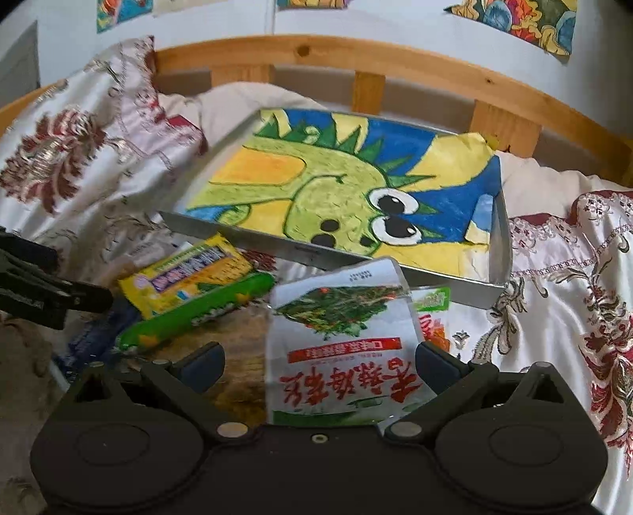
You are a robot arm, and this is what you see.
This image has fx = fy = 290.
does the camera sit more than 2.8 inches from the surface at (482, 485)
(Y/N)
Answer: N
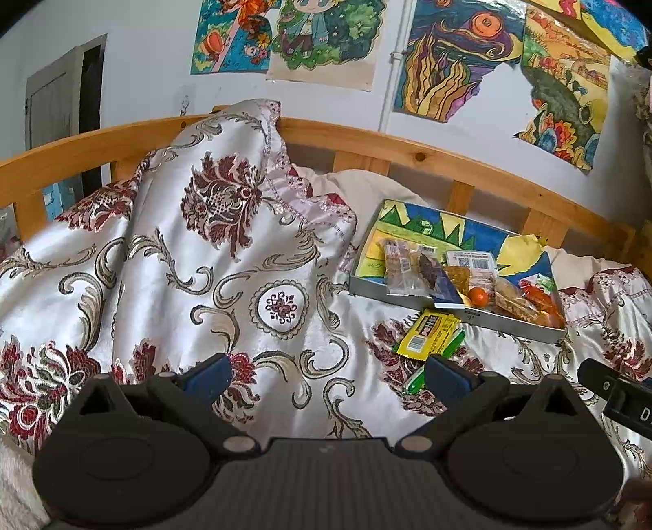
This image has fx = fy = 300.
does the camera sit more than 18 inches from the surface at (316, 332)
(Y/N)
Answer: N
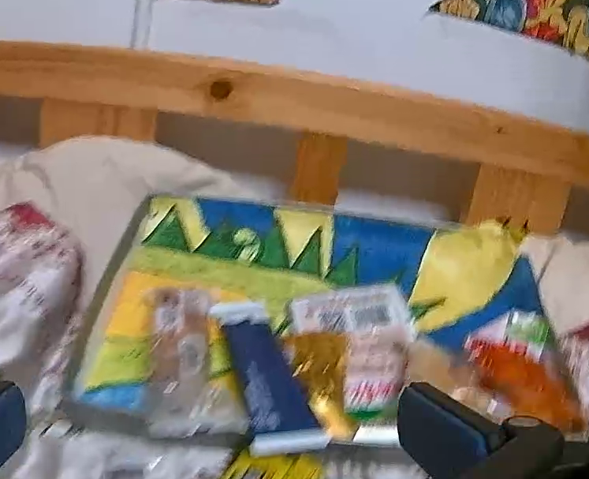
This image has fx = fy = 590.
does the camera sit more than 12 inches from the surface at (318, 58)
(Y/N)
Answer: Y
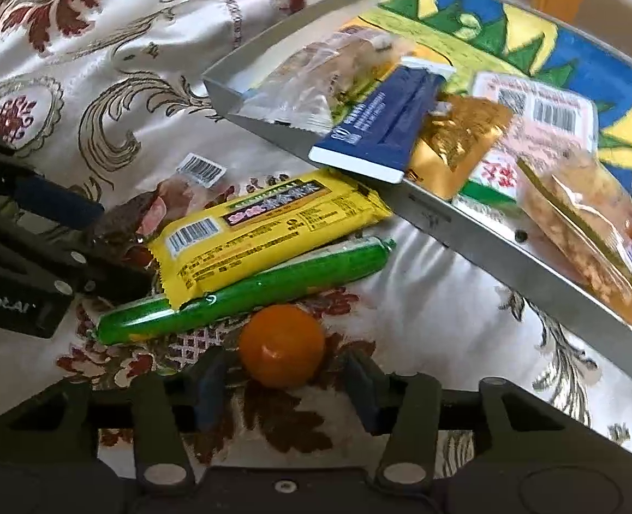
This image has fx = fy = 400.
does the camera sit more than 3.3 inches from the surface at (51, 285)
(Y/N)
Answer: Y
